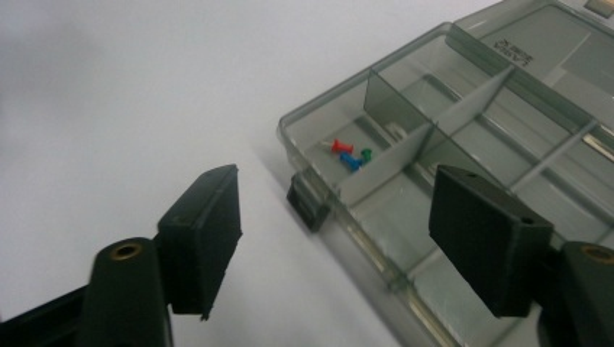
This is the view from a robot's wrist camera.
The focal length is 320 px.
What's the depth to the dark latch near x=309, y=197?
Maybe 16.0 cm.
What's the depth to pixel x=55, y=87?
Maybe 23.7 cm.
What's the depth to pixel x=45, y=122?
Maybe 22.2 cm.
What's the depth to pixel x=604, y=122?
Maybe 20.0 cm.
